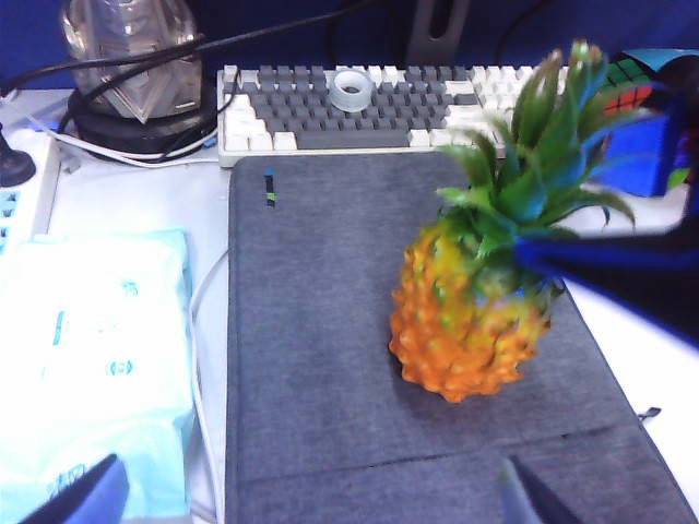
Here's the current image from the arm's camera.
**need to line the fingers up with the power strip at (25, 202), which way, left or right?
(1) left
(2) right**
(1)

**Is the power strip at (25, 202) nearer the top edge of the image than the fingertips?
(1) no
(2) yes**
(2)

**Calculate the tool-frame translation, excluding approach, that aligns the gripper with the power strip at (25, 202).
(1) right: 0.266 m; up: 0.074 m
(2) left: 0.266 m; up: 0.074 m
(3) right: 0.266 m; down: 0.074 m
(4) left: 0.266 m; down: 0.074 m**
(4)

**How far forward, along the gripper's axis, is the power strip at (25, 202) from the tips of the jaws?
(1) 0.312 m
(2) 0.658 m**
(1)

